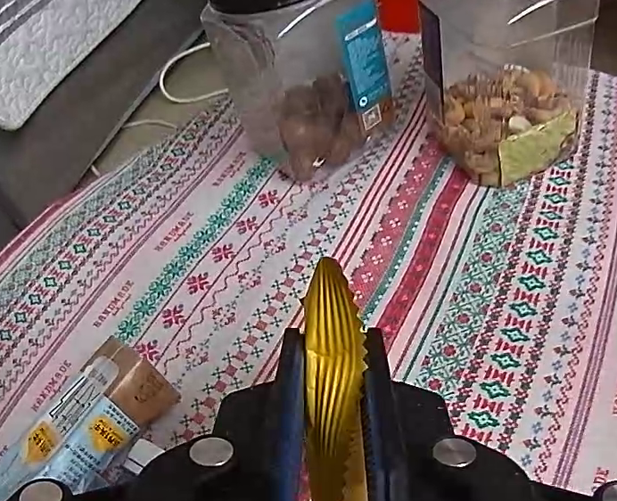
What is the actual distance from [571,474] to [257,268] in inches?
8.84

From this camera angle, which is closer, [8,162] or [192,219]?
[192,219]

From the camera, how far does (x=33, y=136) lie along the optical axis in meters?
0.709

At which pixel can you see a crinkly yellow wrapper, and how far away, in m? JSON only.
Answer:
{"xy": [333, 432], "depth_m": 0.106}

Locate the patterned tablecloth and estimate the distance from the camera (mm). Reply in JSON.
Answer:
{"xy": [602, 306], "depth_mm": 281}

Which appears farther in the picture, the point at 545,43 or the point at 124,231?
the point at 124,231

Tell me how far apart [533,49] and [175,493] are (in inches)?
11.65

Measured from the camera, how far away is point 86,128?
81.5 centimetres

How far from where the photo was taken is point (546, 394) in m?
0.260

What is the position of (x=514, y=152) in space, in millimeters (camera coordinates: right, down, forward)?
(134, -63, 337)

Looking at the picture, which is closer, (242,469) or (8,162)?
(242,469)

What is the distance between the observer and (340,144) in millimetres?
385

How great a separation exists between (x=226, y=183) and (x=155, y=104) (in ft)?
2.083

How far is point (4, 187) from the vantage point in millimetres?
677

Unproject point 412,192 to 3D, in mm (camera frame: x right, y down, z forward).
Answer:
(71, -40, 368)

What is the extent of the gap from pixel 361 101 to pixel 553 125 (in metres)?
0.132

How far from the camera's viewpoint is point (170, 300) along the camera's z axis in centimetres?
34.9

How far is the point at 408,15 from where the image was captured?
0.824 meters

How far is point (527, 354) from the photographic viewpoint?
0.277 metres
